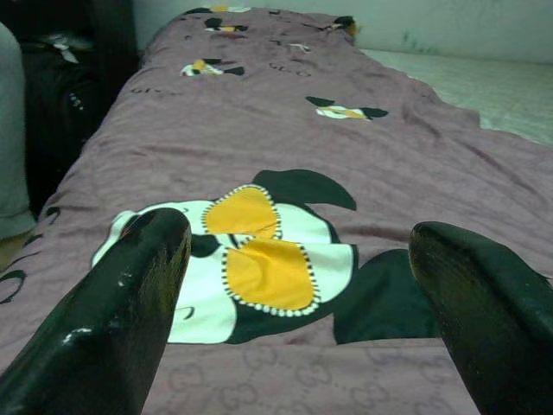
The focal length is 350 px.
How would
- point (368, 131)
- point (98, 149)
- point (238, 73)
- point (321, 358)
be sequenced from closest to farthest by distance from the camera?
point (321, 358), point (98, 149), point (368, 131), point (238, 73)

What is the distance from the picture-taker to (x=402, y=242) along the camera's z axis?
299 mm

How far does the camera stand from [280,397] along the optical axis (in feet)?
0.526

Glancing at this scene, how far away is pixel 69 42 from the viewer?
903 millimetres

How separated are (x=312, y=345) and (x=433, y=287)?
0.125m

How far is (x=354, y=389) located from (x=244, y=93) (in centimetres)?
56.7

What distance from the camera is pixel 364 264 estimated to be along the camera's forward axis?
26.9 cm

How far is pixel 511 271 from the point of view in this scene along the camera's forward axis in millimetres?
68

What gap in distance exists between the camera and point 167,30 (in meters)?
1.054

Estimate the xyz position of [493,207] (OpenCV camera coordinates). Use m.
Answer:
(0.226, 0.000, 0.368)

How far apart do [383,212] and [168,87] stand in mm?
484

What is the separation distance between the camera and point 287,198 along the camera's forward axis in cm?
34.4

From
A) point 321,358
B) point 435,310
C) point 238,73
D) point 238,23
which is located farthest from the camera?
point 238,23

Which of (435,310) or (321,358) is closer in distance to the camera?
(435,310)

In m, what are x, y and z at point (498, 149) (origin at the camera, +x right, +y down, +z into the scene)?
(0.313, -0.083, 0.500)

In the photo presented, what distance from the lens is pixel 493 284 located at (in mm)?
66

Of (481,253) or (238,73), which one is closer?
(481,253)

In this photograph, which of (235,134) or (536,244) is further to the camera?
(235,134)

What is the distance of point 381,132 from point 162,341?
49.4cm

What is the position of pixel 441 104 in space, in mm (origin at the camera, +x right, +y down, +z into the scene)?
(323, -205, 698)

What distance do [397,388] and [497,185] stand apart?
341mm

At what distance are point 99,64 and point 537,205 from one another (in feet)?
3.357

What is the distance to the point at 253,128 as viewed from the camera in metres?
0.504
